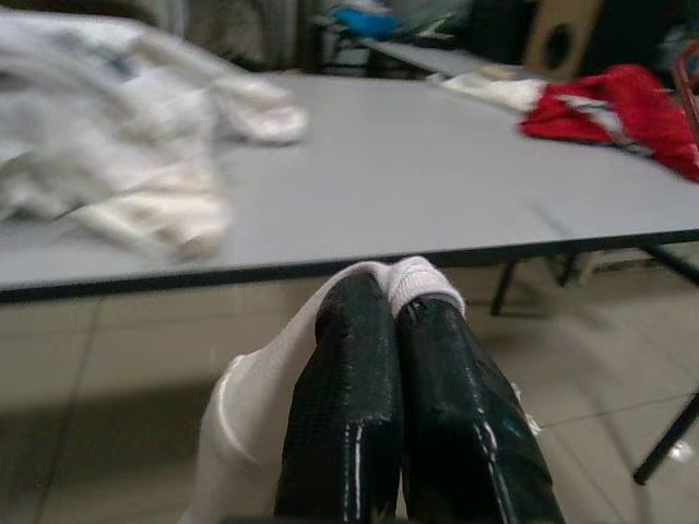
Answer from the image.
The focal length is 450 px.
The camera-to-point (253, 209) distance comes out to 36.8 cm.
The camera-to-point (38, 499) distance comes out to 81.2 cm.
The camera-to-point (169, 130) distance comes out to 39.0 cm.
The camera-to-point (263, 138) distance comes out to 50.3 cm.
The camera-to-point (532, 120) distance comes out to 68.8 cm.
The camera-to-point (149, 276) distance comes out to 27.8 cm.
